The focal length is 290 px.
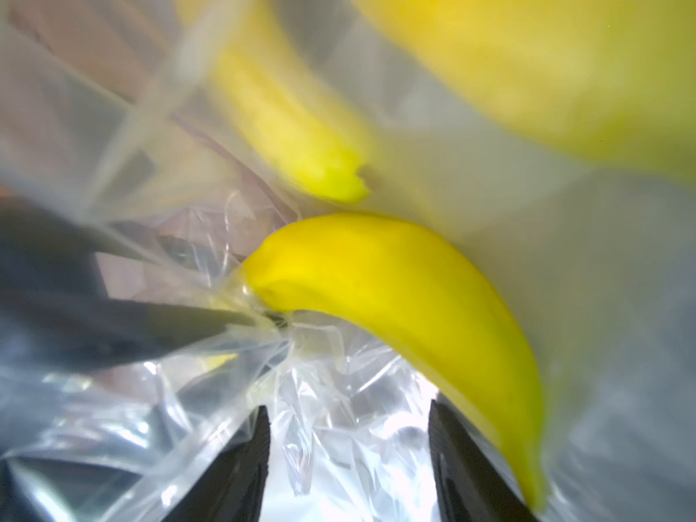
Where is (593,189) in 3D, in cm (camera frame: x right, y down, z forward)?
(5.4, -1.5, 6.4)

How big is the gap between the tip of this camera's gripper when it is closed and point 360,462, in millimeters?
46

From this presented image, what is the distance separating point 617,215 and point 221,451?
0.346 feet

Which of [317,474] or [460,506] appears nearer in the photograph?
[460,506]

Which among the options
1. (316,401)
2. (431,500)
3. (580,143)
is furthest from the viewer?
(316,401)

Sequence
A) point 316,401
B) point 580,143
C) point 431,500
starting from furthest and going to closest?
1. point 316,401
2. point 431,500
3. point 580,143

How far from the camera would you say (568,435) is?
0.248 ft

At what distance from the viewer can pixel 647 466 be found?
6.6 centimetres

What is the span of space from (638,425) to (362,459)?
3.81 inches

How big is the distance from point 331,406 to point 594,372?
98 millimetres

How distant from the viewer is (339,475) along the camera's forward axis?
0.139 metres

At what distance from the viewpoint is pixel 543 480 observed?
0.084m

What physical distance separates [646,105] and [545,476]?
89 mm

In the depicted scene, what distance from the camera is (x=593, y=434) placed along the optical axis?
2.83 inches

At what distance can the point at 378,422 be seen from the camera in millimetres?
119

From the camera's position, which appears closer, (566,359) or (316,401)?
(566,359)

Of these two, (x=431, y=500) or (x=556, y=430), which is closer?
(x=556, y=430)

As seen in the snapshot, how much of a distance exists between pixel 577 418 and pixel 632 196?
5.1 centimetres

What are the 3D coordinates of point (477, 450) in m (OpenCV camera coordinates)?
(0.032, 0.044, 0.073)

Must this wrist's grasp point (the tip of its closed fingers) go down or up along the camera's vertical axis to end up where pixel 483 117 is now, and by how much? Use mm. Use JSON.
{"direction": "up", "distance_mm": 83}

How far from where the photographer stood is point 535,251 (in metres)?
0.073

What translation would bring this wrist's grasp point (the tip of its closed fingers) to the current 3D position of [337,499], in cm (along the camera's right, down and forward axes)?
(-0.6, 5.9, 4.8)

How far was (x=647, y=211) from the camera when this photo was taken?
5.9cm

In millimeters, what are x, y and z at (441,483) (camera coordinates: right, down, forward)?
(27, 60, 86)

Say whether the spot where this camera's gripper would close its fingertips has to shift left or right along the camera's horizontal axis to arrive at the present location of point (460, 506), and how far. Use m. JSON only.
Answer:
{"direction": "right", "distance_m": 0.028}

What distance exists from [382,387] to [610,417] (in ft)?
0.222

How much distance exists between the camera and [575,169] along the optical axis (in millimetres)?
65
